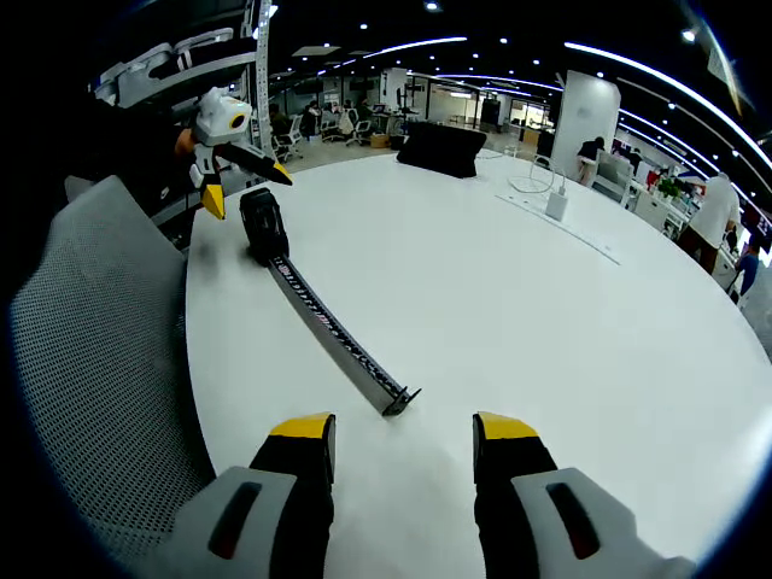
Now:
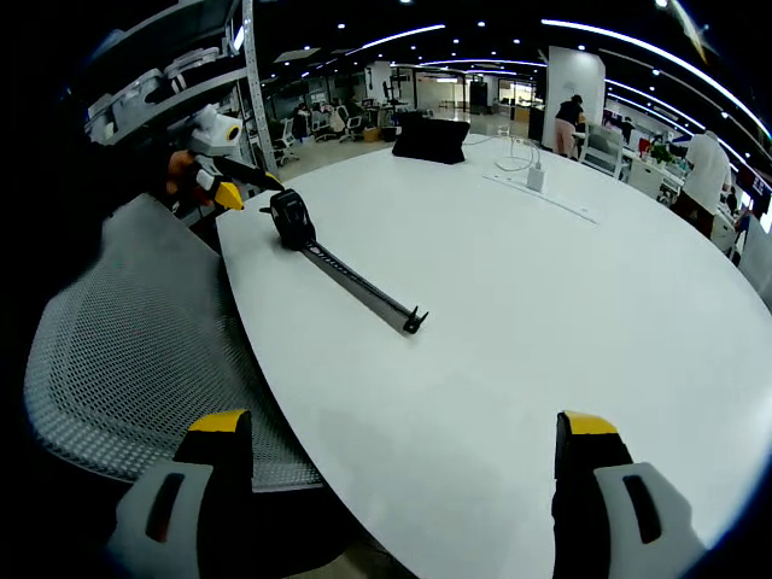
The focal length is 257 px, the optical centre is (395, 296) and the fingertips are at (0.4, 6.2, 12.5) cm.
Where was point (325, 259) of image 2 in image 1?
[293, 285]
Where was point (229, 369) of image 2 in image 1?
[163, 397]
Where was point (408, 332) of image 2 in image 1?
[390, 414]
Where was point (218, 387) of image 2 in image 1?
[148, 417]
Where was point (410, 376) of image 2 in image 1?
[383, 476]
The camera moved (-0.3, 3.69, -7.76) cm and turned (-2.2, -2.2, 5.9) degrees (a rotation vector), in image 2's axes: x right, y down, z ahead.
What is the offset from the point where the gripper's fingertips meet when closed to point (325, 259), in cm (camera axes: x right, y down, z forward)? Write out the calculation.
Same point in image 1: (293, 285)
Lens distortion: small
With the camera's turn undone = (293, 285) rotated by (2.2, 2.2, -5.9) degrees = (303, 285)
Disparity in y = 285 - 259 = 26 px
Pixels from centre = 285 - 296 = -11 px
Depth = (focal length * move down - pixels from centre * move ahead) / disparity = (257 * 3.69 - (-11) * (-7.76)) / 26 = (948.33 - 85.36) / 26 = 862.97 / 26 = 33.2 cm
Right of the camera ≈ -9.4 cm
Down from the camera ≈ -4.9 cm
From the fingertips = (right, down, depth) - fingertips = (-9.4, -4.9, 33.2) - (0.4, 6.2, 12.5) = (-9.8, -11.1, 20.7) cm
Between the fingers? no
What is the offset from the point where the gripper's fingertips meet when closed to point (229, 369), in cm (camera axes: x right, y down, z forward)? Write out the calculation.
Same point in image 1: (163, 397)
Lens distortion: too large to triangulate
Depth ≈ 21.8 cm
Right of the camera ≈ -17.2 cm
Down from the camera ≈ 7.6 cm
From the fingertips = (right, down, depth) - fingertips = (-17.2, 7.6, 21.8) - (0.4, 6.2, 12.5) = (-17.6, 1.4, 9.3) cm
Between the fingers? no
